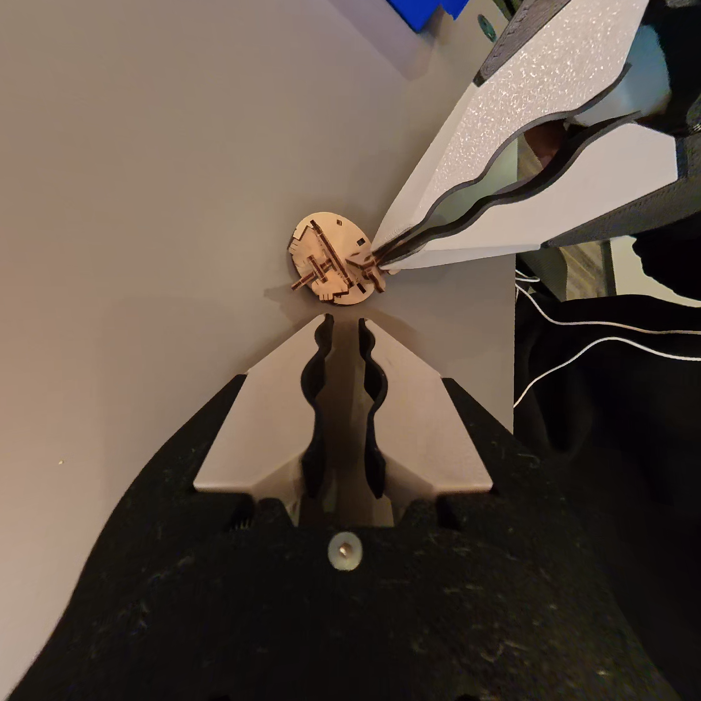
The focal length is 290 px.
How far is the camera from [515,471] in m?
0.07

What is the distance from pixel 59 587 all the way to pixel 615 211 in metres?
0.21

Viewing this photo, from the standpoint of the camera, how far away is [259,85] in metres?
0.16

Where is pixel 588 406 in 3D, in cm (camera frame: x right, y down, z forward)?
(17.6, 4.2, 21.7)

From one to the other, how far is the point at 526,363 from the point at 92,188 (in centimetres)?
29.3

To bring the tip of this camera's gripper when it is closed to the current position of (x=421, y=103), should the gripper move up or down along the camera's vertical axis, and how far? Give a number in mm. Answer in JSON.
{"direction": "up", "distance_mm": 190}

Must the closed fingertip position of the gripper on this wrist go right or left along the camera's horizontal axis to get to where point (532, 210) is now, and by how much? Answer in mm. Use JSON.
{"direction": "right", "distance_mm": 66}

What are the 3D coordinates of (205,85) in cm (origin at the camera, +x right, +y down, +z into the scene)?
(-7.2, -13.2, 14.6)

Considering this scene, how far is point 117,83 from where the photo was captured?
125mm

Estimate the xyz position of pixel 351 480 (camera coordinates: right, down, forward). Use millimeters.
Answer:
(1, 63, 143)

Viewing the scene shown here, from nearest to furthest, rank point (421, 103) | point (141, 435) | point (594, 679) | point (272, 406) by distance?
point (594, 679) < point (272, 406) < point (141, 435) < point (421, 103)

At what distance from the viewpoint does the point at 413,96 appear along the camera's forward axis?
0.782 feet

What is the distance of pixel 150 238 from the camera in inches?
4.70

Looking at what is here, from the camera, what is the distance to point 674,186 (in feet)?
0.32

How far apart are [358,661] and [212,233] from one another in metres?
0.15

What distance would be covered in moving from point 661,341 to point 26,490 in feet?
1.11

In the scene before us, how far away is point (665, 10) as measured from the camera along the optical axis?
0.263 feet

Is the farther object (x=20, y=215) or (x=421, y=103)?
(x=421, y=103)

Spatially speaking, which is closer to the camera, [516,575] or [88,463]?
[516,575]

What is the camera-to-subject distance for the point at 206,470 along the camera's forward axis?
6.7 centimetres

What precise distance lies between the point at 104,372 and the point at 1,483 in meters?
0.04

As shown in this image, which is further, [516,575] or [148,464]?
[148,464]

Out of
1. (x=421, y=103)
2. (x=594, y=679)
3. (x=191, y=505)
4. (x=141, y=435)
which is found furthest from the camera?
(x=421, y=103)

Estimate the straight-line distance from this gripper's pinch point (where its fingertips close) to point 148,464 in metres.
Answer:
0.10

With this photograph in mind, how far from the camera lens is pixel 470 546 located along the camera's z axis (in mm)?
51

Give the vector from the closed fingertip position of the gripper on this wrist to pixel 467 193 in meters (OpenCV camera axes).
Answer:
(0.098, -0.118, 0.095)
